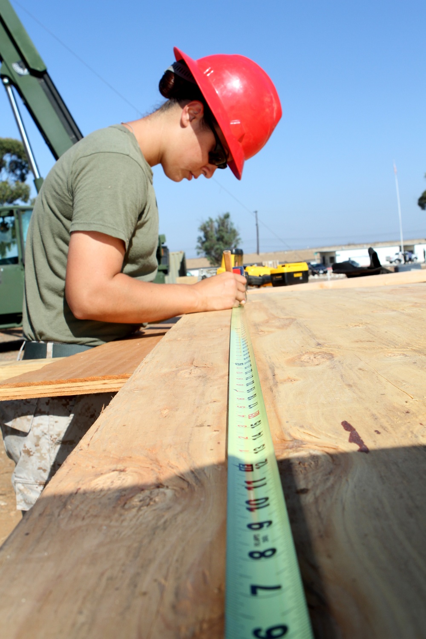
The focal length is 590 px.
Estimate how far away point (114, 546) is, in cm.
48.2
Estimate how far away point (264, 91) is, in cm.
126.8
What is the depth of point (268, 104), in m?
1.284
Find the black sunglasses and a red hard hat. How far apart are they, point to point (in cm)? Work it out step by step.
Black sunglasses: at (217, 152), depth ~ 123.4 cm
Red hard hat: at (237, 102), depth ~ 123.1 cm
Difference in the image plane ~ 11.3 cm
Depth difference = 123.4 - 123.1 = 0.3 cm
Total distance = sqrt(difference in the image plane**2 + depth difference**2) = sqrt(11.3**2 + 0.3**2) = 11.3 cm
